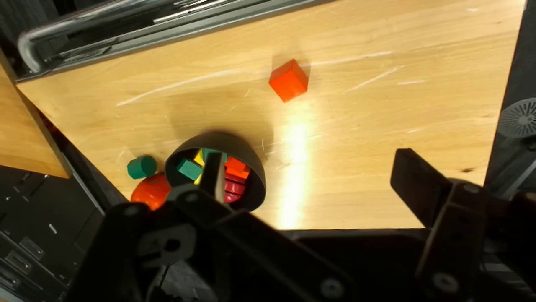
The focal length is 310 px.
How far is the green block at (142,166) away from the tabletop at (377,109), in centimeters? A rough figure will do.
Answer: Roughly 42 cm in a straight line.
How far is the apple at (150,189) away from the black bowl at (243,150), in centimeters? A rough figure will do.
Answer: Roughly 23 cm in a straight line.
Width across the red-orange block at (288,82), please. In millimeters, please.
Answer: About 45 mm across.
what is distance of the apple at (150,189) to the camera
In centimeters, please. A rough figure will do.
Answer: It's roughly 59 cm from the lens.
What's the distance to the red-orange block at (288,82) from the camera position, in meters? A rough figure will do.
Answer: Maybe 0.39 m.
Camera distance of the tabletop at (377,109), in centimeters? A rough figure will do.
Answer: 42 cm, roughly.
